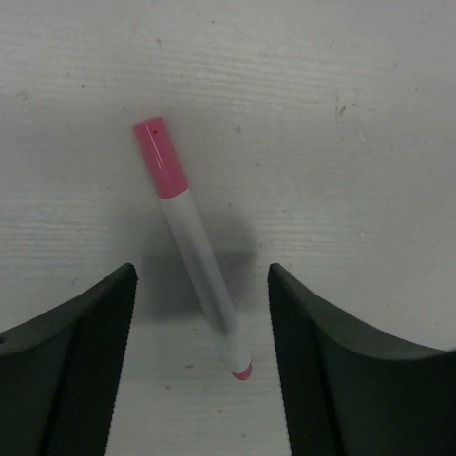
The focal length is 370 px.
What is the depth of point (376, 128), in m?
0.15
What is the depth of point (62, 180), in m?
0.15
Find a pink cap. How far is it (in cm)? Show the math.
Position in the image: (158, 151)
Endpoints: (146, 121), (175, 195)
Size in pixels = √((175 − 146)² + (195 − 121)²) = 79 px
True size ≈ 3.0 cm
Depth = focal length × true size ÷ size in pixels = 370 × 3.0 ÷ 79 = 14.1 cm
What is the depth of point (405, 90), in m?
0.15
